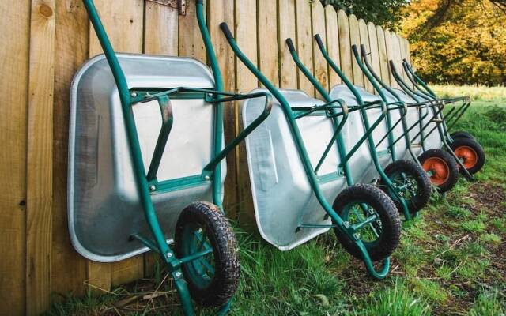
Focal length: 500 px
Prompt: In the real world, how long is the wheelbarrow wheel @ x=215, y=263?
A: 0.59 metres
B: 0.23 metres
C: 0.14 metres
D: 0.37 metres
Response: D

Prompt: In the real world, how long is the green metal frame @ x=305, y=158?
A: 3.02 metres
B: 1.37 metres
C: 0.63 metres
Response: B

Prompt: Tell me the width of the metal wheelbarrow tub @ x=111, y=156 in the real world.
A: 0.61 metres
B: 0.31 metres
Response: A

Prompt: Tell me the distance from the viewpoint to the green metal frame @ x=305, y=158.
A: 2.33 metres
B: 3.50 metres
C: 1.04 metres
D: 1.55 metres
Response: A

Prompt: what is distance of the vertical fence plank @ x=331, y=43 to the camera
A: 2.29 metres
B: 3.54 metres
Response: B

